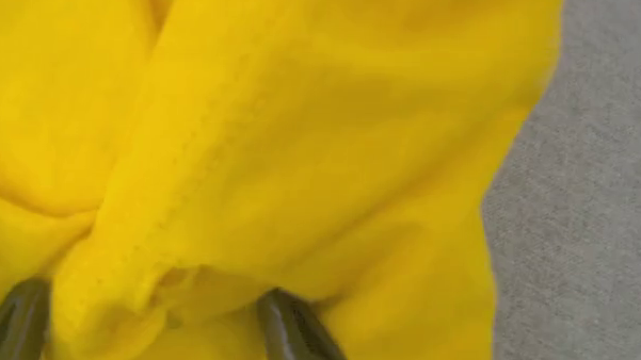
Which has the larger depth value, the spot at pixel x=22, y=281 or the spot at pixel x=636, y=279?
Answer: The spot at pixel x=636, y=279.
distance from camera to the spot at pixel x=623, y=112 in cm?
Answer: 20.2 cm.
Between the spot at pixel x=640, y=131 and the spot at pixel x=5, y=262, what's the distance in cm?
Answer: 19.9 cm.
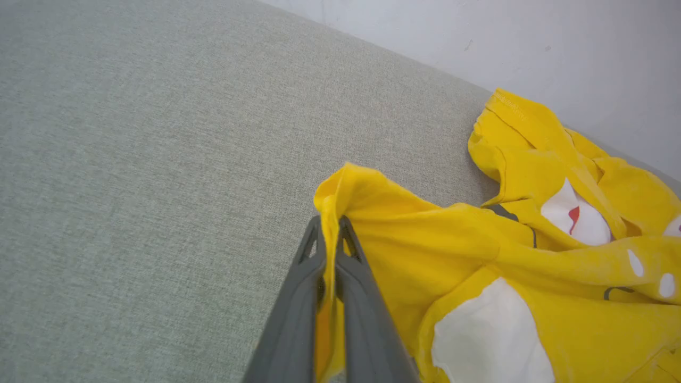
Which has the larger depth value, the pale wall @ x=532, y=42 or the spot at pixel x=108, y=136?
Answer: The pale wall @ x=532, y=42.
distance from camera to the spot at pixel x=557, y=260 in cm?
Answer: 13.5 cm.
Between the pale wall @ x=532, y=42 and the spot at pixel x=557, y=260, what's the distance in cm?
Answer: 45.6 cm.
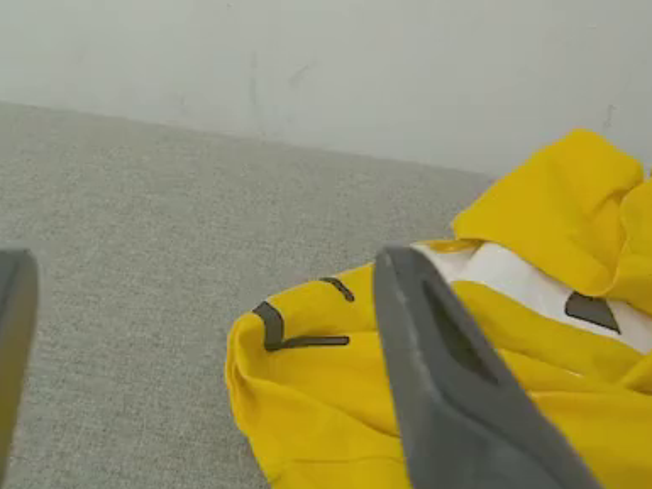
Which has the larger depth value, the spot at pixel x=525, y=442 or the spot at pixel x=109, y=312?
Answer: The spot at pixel x=109, y=312.
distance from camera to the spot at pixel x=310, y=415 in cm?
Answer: 24.8 cm.
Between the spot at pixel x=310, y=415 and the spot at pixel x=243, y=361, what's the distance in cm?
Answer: 2.8 cm.
